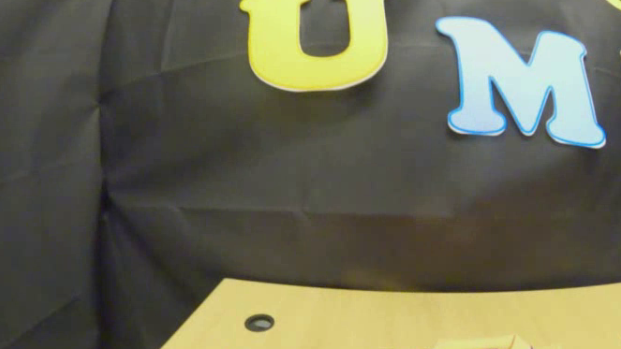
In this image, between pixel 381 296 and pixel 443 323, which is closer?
pixel 443 323

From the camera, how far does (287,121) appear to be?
0.641 metres

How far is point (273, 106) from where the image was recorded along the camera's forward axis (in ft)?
2.118

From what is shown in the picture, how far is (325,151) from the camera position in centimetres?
62.8

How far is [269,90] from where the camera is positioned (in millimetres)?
648

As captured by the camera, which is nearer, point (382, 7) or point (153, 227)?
point (382, 7)

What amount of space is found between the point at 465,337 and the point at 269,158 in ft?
1.879

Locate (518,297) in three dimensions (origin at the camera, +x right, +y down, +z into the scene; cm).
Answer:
(47.8, 28.9, 50.4)

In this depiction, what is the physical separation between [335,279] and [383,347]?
243 millimetres

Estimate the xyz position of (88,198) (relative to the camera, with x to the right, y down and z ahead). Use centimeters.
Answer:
(-65.6, 4.8, 71.0)

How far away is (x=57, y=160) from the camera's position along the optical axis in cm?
61.8

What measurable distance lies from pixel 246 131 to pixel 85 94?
59.1cm

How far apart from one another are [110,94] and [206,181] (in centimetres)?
48.8

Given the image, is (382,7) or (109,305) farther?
(109,305)

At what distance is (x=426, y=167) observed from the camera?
58.6cm

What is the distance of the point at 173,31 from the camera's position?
0.702 meters

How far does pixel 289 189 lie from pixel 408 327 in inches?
15.95

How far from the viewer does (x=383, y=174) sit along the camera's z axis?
23.85 inches

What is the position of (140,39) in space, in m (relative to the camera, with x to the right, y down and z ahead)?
(-0.507, -0.497, 0.725)

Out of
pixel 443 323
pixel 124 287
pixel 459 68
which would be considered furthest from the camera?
pixel 124 287

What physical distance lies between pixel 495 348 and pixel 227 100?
0.793 meters

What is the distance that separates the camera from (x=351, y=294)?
59.6 cm

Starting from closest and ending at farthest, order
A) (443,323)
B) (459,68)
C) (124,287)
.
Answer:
(443,323) → (459,68) → (124,287)
